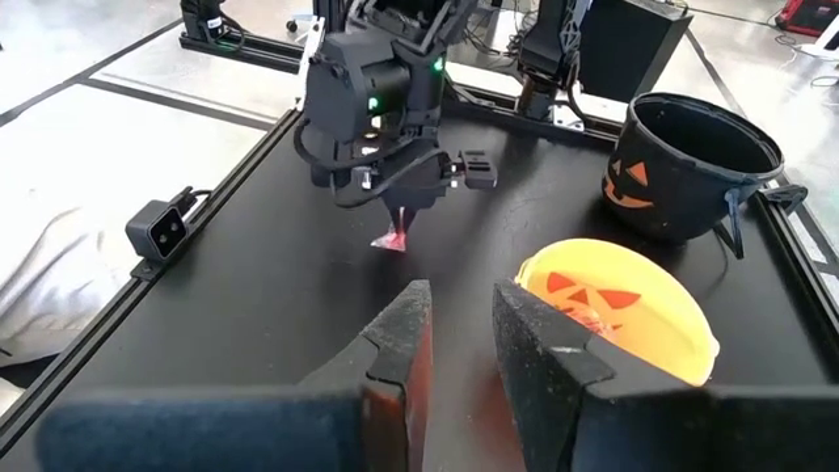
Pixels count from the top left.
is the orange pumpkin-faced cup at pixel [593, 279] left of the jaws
Nope
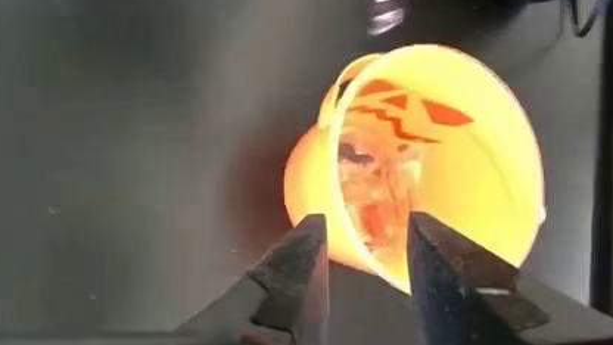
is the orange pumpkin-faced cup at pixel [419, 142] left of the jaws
Nope
